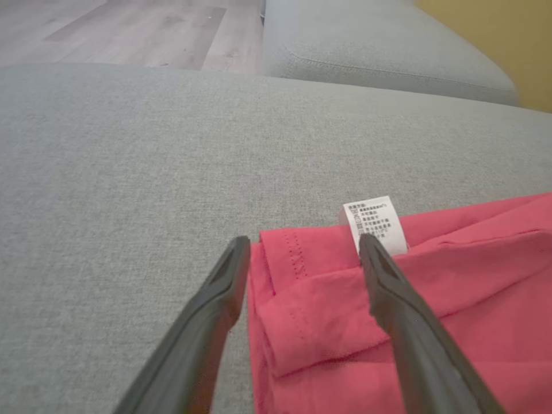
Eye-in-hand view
Which one's further back, the spot at (x=370, y=20) or the spot at (x=66, y=56)? spot at (x=66, y=56)
Which one's further back, the spot at (x=42, y=43) or the spot at (x=536, y=208)? spot at (x=42, y=43)
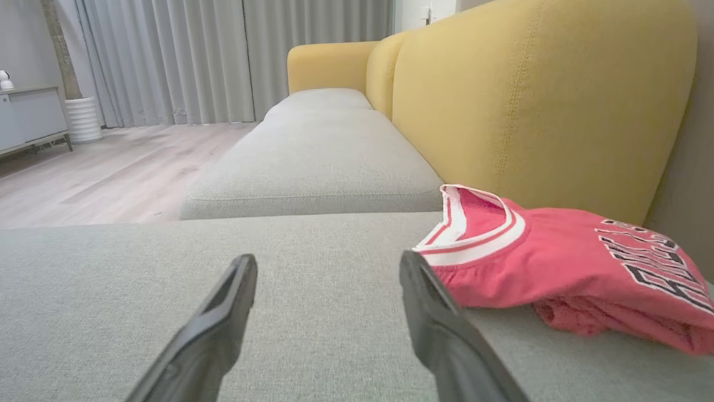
Which one's further back, the spot at (x=140, y=228) or the spot at (x=350, y=348)? spot at (x=140, y=228)
Which one's further back, the garment located at (x=583, y=273) or the spot at (x=653, y=35)? spot at (x=653, y=35)
